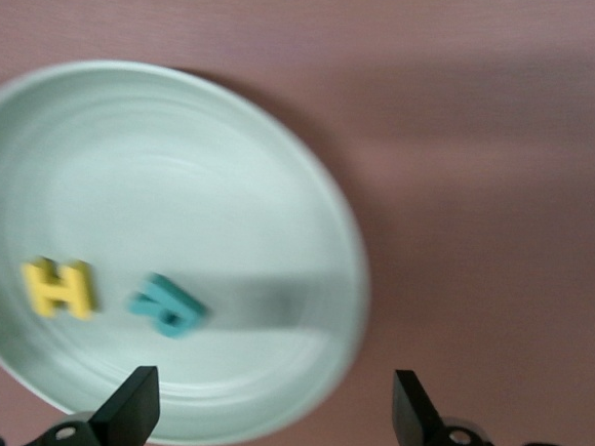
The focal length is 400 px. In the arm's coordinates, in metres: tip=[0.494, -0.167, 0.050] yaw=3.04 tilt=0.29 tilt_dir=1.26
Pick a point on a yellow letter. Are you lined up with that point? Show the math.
Yellow letter: pixel (48, 290)
Where the gripper would land: (287, 323)
Offset right in the picture ≈ -0.125 m
Offset up in the picture ≈ 0.019 m
Picture right, in the arm's axes = (cos(yaw), sin(yaw)) = (cos(3.04), sin(3.04)) = (-0.995, 0.101)
Picture up, in the arm's axes = (-sin(yaw), cos(yaw)) = (-0.101, -0.995)
Move = offset right × picture right + offset up × picture up = -0.125 × (-0.995, 0.101) + 0.019 × (-0.101, -0.995) = (0.122, -0.032) m
Target = tip + move = (0.494, -0.167) + (0.122, -0.032) = (0.616, -0.199) m
Length of the move = √(0.122² + (-0.032)²) = 0.126 m
Lined up (within 0.02 m)? 0.126 ≥ 0.02, so no
